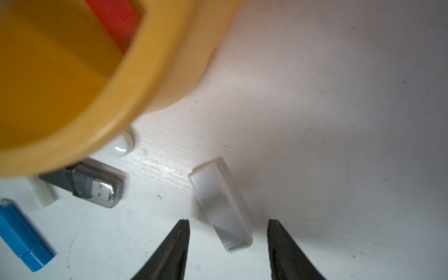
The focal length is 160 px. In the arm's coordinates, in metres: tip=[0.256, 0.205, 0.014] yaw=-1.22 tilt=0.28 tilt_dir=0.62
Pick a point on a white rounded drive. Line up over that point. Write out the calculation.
White rounded drive: pixel (122, 144)
Going straight down, the gripper lands at: (225, 222)
Error right in the image: about -0.064 m
Error up in the image: about 0.047 m
Image right, in the arm's axes = (cos(yaw), sin(yaw)) = (cos(-1.22), sin(-1.22)) = (0.344, -0.939)
Image up, in the arm's axes = (-sin(yaw), cos(yaw)) = (0.939, 0.344)
Move = error right * image right + error up * image up = -0.064 * (0.344, -0.939) + 0.047 * (0.939, 0.344) = (0.022, 0.076) m
Target = tip + move = (0.256, 0.205) + (0.022, 0.076) = (0.278, 0.281) m
Length of the move = sqrt(0.022^2 + 0.076^2) = 0.079 m
Lined up to begin with (within 0.02 m)? 0.079 >= 0.02, so no
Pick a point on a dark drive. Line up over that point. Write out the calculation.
Dark drive: pixel (96, 191)
Going straight down, the gripper lands at: (225, 222)
Error right in the image: about -0.080 m
Error up in the image: about 0.019 m
Image right, in the arm's axes = (cos(yaw), sin(yaw)) = (cos(-1.22), sin(-1.22)) = (0.344, -0.939)
Image up, in the arm's axes = (-sin(yaw), cos(yaw)) = (0.939, 0.344)
Move = error right * image right + error up * image up = -0.080 * (0.344, -0.939) + 0.019 * (0.939, 0.344) = (-0.010, 0.082) m
Target = tip + move = (0.256, 0.205) + (-0.010, 0.082) = (0.246, 0.287) m
Length of the move = sqrt((-0.010)^2 + 0.082^2) = 0.083 m
Lined up to begin with (within 0.02 m)? 0.083 >= 0.02, so no
